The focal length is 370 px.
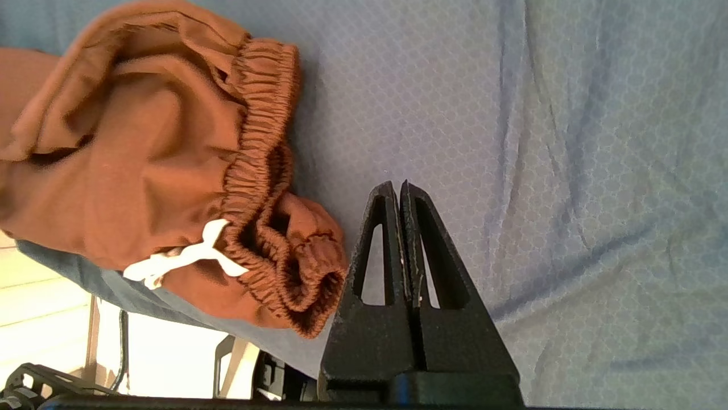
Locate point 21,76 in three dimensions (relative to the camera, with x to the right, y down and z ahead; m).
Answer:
(-0.362, -0.137, 0.377)

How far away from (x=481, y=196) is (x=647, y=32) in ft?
0.392

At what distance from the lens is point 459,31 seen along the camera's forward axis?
22.9 centimetres

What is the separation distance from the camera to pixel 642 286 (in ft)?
0.619

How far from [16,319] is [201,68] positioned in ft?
4.922

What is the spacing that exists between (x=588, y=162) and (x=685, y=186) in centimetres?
4.5

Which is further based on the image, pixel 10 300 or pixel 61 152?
pixel 10 300

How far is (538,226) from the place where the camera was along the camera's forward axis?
21.1 centimetres

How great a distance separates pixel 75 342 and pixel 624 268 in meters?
1.763

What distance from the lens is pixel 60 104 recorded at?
0.277 m

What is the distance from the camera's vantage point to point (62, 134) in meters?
0.298

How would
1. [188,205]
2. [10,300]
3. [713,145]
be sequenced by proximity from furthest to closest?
[10,300], [188,205], [713,145]

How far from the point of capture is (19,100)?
374 mm

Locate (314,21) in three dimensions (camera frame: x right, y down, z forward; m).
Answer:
(-0.039, -0.141, 0.275)

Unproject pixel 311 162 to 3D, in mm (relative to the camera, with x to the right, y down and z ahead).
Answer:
(-42, -34, 282)

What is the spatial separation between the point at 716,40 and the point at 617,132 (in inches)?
2.26

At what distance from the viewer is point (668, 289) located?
0.184m

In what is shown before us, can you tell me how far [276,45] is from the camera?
0.255 m

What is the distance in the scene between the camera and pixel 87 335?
54.84 inches

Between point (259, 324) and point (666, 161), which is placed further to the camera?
point (259, 324)

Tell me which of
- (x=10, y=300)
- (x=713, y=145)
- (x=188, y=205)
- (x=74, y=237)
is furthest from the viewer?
(x=10, y=300)

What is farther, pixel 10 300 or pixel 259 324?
pixel 10 300

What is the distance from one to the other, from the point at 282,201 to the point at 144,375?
56.18 inches
